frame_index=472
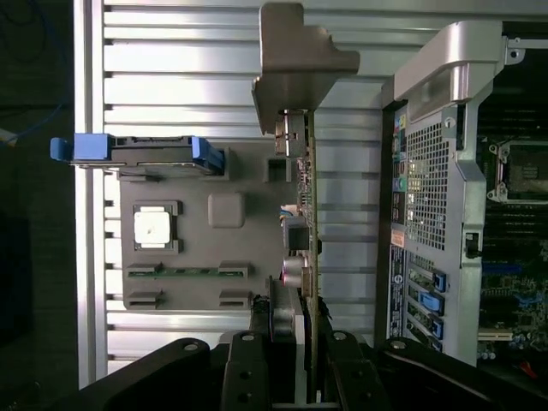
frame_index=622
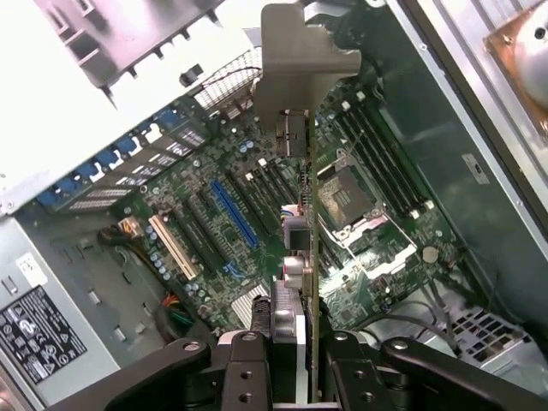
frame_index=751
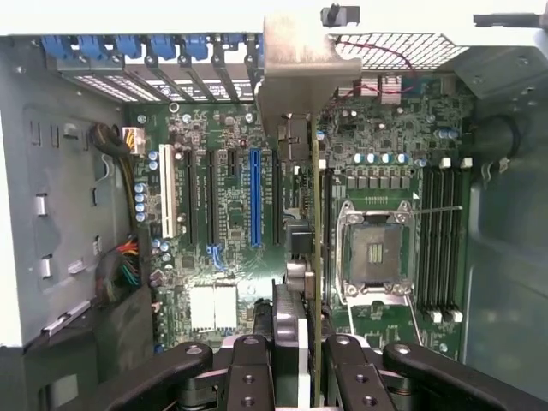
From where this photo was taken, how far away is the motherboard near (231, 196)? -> 0.321 m
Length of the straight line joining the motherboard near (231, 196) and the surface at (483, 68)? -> 0.224 m
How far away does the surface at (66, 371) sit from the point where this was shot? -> 0.201 m
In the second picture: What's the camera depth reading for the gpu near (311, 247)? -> 0.125 m
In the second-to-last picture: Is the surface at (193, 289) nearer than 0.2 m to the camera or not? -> no
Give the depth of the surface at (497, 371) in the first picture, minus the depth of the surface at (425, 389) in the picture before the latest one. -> 0.305 m
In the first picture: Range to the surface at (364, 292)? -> 0.427 m
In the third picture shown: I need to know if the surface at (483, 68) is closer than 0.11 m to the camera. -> no
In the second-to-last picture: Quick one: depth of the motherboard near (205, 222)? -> 0.401 m
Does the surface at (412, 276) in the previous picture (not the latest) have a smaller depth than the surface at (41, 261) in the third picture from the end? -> yes
